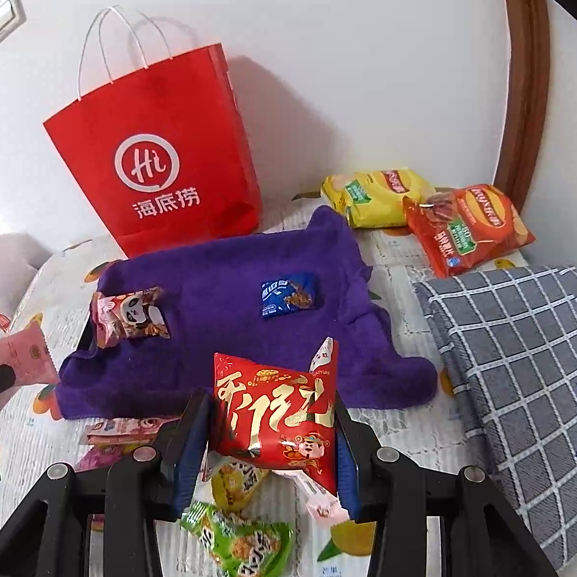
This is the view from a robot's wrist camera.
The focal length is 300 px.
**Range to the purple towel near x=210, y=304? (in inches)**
13.6 in

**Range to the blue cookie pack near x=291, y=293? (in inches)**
12.4 in

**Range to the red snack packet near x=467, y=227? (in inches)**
11.4 in

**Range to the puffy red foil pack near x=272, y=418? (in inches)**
3.5 in

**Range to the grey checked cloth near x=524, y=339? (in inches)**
8.5 in

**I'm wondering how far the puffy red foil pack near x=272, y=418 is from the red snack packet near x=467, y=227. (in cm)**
34.5 cm

